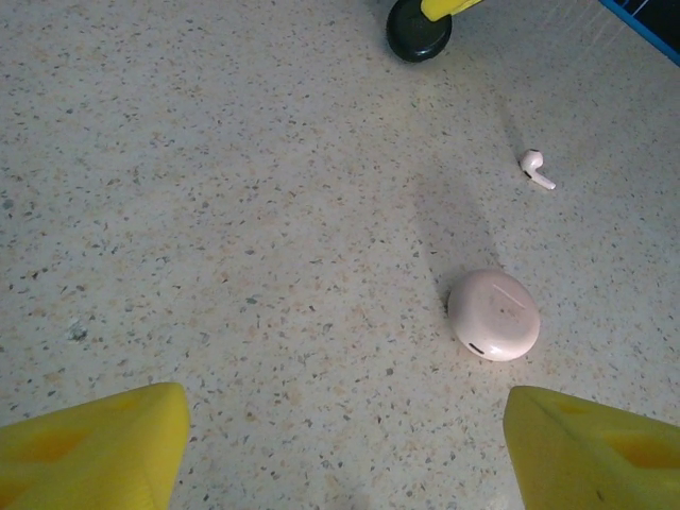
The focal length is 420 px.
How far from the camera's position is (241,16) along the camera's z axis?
29.8 cm

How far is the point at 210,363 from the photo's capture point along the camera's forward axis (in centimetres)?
17.8

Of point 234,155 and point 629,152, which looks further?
point 629,152

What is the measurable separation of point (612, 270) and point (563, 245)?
0.127 ft

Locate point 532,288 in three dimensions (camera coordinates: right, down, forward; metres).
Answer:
(0.117, 0.021, 0.251)

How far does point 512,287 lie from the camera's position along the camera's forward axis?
21.9 centimetres

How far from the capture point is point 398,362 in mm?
203

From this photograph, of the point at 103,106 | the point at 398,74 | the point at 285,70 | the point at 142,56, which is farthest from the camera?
the point at 398,74

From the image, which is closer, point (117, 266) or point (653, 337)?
point (117, 266)

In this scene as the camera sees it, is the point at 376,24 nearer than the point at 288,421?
No

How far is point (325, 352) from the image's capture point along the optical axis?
195 millimetres

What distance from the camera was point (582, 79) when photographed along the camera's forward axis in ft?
1.310

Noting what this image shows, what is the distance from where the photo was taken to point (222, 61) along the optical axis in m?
0.270

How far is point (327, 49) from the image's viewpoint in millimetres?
307

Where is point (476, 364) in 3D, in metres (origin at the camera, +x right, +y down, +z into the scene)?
(0.071, 0.057, 0.214)

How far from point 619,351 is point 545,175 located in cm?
13.3

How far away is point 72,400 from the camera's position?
6.20 inches

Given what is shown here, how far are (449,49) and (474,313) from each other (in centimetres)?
25.7

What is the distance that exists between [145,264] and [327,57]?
0.665 feet

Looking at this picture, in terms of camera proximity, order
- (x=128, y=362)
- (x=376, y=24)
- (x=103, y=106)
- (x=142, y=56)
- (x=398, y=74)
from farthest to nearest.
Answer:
(x=376, y=24)
(x=398, y=74)
(x=142, y=56)
(x=103, y=106)
(x=128, y=362)

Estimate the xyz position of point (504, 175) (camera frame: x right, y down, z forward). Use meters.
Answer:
(0.117, -0.056, 0.294)

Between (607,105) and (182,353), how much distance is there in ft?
1.394

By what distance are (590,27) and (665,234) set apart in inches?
11.27
